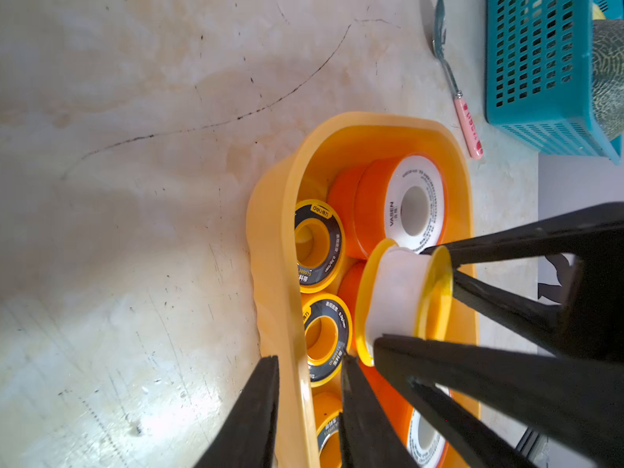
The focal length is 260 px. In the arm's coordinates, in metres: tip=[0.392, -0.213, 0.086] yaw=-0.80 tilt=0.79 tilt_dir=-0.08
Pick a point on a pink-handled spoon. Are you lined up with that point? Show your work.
Pink-handled spoon: pixel (465, 121)
Where the gripper would land if it went straight down: (295, 368)
Error right in the picture ≈ 0.281 m
Error up in the picture ≈ 0.169 m
Picture right, in the arm's axes = (cos(yaw), sin(yaw)) = (cos(-0.80), sin(-0.80)) = (0.697, -0.717)
Picture up, in the arm's axes = (-sin(yaw), cos(yaw)) = (0.717, 0.697)
Move = error right × picture right + error up × picture up = 0.281 × (0.697, -0.717) + 0.169 × (0.717, 0.697) = (0.317, -0.084) m
New position = tip + move = (0.392, -0.213) + (0.317, -0.084) = (0.709, -0.297) m
Length of the move = √(0.317² + (-0.084)²) = 0.328 m
Lined up (within 0.02 m)? 0.328 ≥ 0.02, so no
